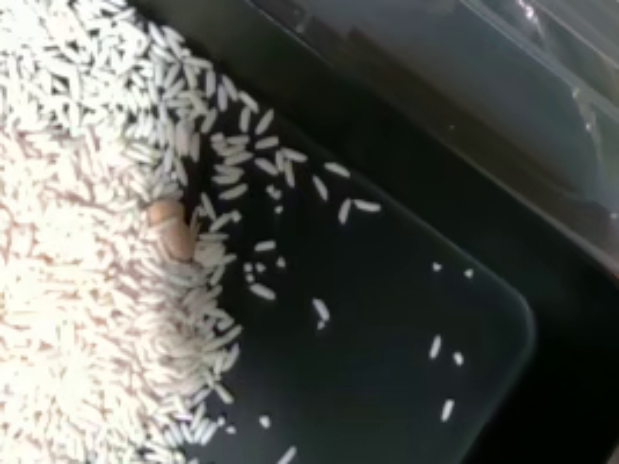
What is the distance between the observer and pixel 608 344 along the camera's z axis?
0.579ft

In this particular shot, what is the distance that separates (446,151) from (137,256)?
0.077 m

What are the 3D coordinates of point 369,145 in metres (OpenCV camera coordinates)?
(0.015, -0.021, 0.186)

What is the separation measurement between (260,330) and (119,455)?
0.147 feet

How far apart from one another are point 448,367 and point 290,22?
9.7 centimetres

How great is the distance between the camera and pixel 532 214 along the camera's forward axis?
0.167 metres

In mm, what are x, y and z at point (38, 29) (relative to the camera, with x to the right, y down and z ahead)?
(-61, -46, 183)

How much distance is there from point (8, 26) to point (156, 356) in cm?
8.3

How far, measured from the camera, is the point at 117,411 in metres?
0.188

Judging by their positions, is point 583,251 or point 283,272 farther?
point 283,272

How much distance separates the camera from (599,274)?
166mm

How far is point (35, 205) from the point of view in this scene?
0.602 ft

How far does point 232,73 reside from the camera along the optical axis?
0.189 meters

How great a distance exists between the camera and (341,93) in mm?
176

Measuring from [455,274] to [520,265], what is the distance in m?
0.018

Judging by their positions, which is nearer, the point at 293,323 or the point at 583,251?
the point at 583,251

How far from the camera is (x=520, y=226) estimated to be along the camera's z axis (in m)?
0.174

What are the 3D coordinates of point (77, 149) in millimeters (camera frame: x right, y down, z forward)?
(-53, -19, 185)

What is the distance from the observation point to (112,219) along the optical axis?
7.32 inches

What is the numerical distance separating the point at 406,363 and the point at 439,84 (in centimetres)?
7.3
